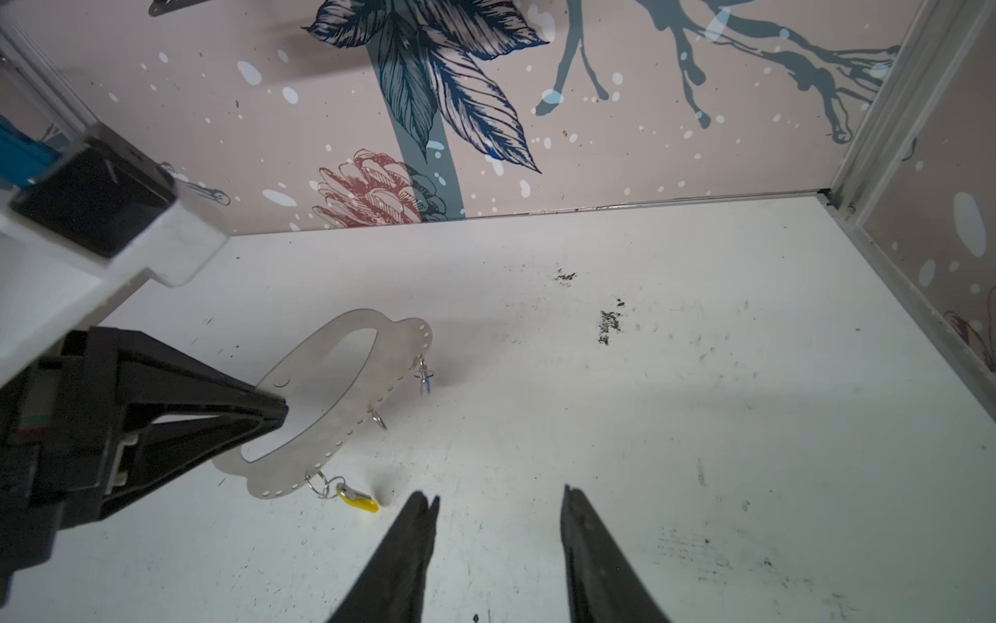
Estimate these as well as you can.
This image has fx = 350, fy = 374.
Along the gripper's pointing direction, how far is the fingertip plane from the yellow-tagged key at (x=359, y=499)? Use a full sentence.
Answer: In the gripper's forward direction, the gap from the tips to the yellow-tagged key at (x=359, y=499) measures 14.3cm.
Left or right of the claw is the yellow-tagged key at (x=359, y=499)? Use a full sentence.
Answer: To center on the yellow-tagged key at (x=359, y=499), the arm must translate left.
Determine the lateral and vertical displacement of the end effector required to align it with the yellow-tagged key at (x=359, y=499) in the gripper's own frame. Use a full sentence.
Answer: The in-plane displacement from the gripper axis to the yellow-tagged key at (x=359, y=499) amounts to 11.9cm to the left and 19.4cm down.
